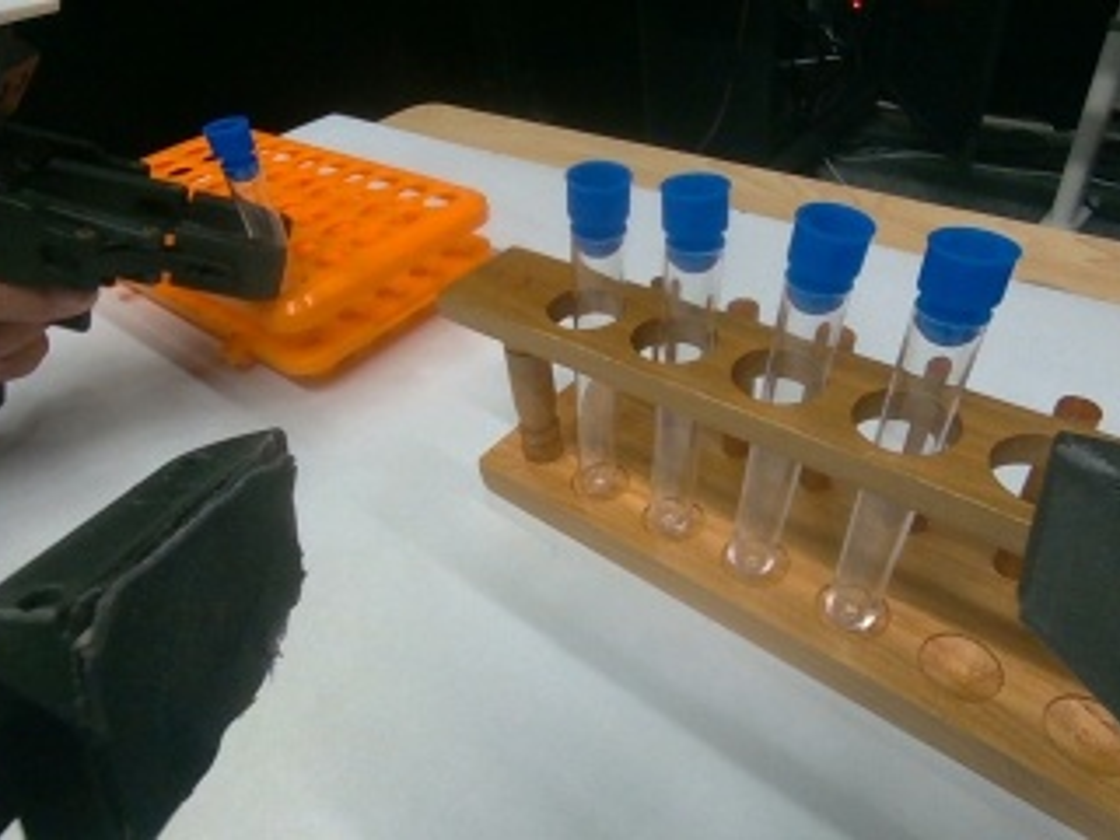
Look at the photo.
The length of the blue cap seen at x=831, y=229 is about 2.2 cm.
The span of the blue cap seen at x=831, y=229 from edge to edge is 1.5 cm.
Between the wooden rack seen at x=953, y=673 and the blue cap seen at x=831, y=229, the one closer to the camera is the blue cap.
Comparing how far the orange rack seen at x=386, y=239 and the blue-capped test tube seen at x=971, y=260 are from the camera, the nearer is the blue-capped test tube.
